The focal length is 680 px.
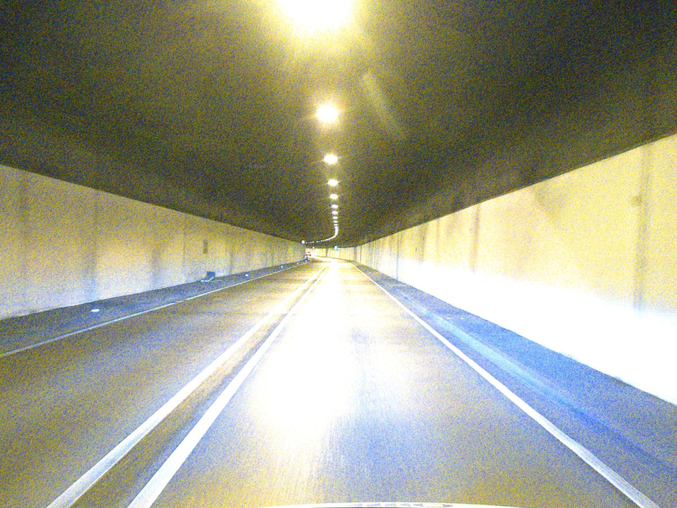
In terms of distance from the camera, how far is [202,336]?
13.0 m

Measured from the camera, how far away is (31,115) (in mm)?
13527

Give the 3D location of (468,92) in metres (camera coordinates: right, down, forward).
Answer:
(2.75, -3.26, 14.34)

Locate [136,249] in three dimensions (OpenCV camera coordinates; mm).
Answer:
(-6093, -148, 20910)

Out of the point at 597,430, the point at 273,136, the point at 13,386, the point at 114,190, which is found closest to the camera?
the point at 597,430

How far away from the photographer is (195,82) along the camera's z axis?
14218 millimetres

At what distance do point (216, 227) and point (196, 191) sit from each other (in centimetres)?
515

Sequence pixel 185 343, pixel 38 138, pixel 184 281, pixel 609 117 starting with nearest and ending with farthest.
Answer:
pixel 609 117 → pixel 185 343 → pixel 38 138 → pixel 184 281

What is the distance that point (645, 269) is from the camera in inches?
293

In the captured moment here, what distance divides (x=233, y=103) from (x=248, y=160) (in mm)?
9844

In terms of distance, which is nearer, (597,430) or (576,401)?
(597,430)

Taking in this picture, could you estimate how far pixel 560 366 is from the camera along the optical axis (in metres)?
9.12

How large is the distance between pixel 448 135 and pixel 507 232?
20.5 ft

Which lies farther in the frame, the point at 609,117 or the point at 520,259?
the point at 520,259

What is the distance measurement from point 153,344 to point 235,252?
94.3 ft

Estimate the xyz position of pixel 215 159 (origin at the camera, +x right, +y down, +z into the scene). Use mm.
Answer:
(-4650, -3404, 25973)

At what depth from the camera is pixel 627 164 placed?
26.6 ft

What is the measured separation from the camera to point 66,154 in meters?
15.3

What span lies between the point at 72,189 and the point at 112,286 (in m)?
3.79

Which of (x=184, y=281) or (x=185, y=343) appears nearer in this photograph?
(x=185, y=343)

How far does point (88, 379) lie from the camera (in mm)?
8440

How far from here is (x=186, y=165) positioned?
26.8m

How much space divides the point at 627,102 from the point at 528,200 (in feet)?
14.2
